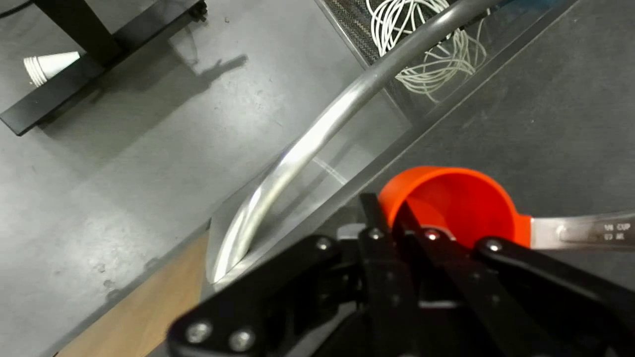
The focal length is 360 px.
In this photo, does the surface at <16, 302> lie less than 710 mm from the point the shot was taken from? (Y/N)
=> N
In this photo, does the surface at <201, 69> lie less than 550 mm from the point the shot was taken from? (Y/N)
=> N
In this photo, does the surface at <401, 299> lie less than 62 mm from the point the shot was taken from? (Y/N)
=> N
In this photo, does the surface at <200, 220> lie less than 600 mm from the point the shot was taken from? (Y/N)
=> N
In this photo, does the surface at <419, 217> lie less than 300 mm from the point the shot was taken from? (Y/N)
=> Y
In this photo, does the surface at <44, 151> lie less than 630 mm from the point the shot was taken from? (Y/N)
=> N
